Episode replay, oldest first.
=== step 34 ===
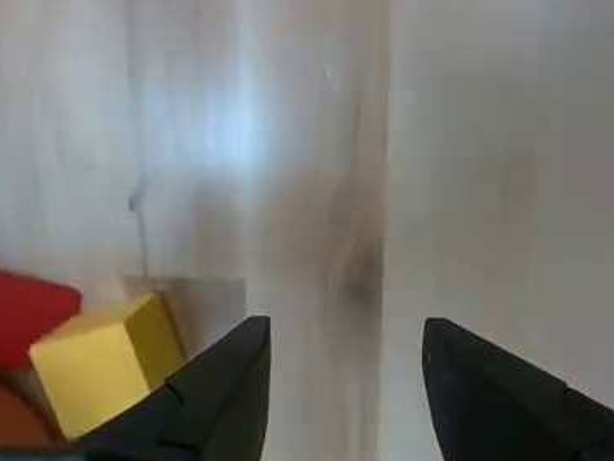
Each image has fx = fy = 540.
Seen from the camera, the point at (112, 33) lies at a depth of 16 centimeters.
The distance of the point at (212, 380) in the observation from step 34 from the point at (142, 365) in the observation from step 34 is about 8 centimeters.
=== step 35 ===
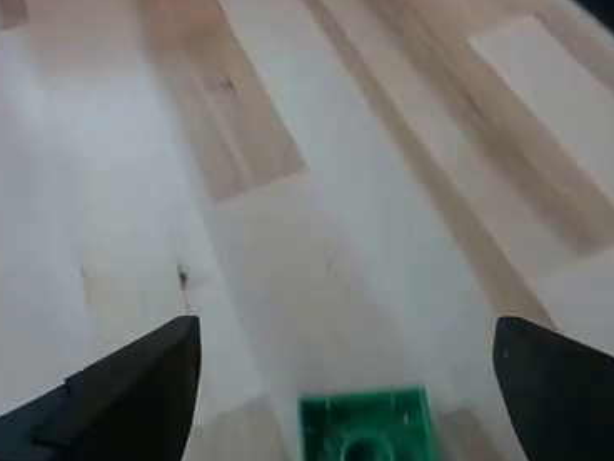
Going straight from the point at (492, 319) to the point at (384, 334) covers 3 centimeters.
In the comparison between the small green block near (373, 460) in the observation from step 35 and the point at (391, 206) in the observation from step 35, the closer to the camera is the small green block near (373, 460) in the observation from step 35.
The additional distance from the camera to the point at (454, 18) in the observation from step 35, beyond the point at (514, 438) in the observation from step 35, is 9 centimeters.
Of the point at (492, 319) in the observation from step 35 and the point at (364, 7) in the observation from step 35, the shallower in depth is the point at (492, 319) in the observation from step 35.
